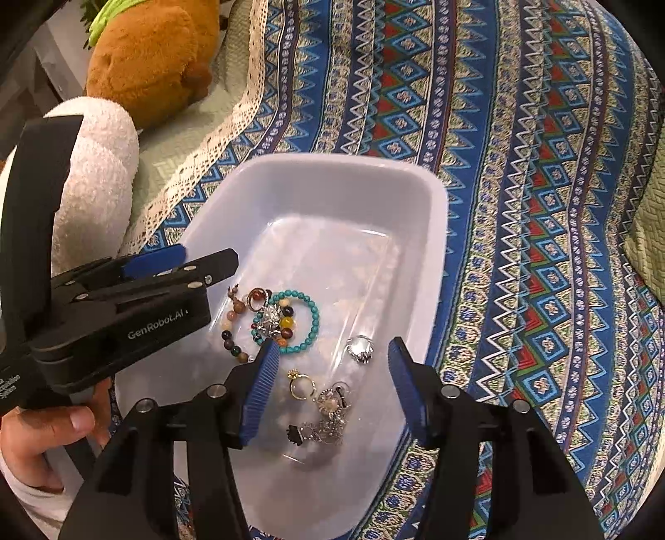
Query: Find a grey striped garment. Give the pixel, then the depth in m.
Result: Can't see any grey striped garment
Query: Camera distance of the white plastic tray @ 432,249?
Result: Approximately 0.155 meters
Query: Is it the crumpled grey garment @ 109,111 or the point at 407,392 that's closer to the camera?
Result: Not in frame
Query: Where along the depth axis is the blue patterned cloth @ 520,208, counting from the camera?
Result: Approximately 0.231 meters
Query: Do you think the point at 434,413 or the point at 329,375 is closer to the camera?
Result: The point at 434,413
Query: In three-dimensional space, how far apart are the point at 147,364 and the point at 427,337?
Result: Approximately 0.218 meters
